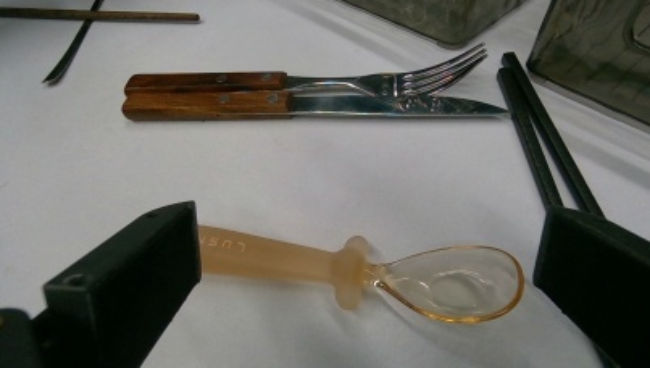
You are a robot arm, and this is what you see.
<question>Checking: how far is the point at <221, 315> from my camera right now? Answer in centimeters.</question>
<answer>12.8 cm, roughly.</answer>
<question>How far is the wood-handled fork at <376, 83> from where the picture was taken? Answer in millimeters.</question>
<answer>Roughly 188 mm.</answer>
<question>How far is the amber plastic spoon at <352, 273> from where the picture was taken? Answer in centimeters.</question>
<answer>About 11.9 cm.</answer>
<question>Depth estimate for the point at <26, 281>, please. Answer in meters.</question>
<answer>Roughly 0.147 m.</answer>
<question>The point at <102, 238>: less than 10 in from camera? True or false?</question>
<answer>true</answer>
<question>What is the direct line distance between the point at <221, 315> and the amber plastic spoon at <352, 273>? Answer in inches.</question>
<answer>About 2.0 in, straight-line.</answer>
